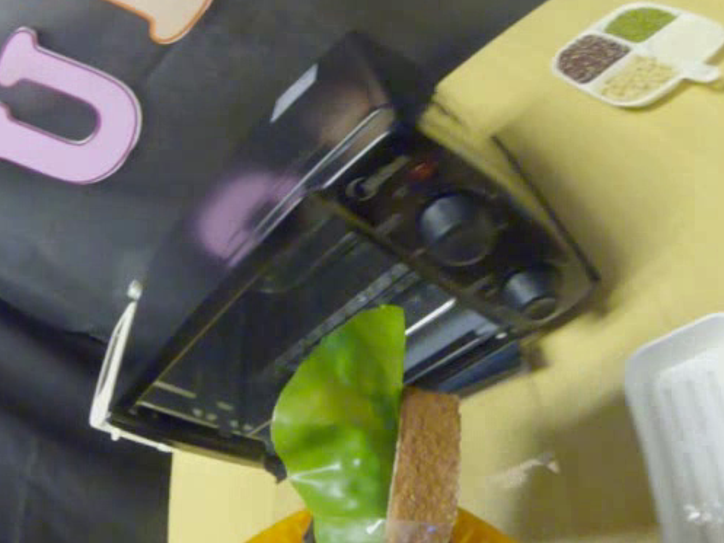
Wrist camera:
**Question:** Does the photo show a sandwich?
**Answer:** Yep.

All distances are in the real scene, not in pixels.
**Question:** Calculate the distance from the spot at [434, 150] to the spot at [634, 465]. Tell me briefly.
**Answer:** 212 mm

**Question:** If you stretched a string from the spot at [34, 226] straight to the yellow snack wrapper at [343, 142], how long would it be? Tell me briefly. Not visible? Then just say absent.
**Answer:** absent

**Question:** For my depth test, please say which of the big glossy green lettuce leaf and the spot at [324, 69] is the farther object. Tell me briefly. Not visible? Then just say absent.
**Answer:** The spot at [324, 69].

**Question:** Depth estimate for the white ridged tray, please. Tell me briefly. Not visible? Then just say absent.
**Answer:** 171 mm, roughly.

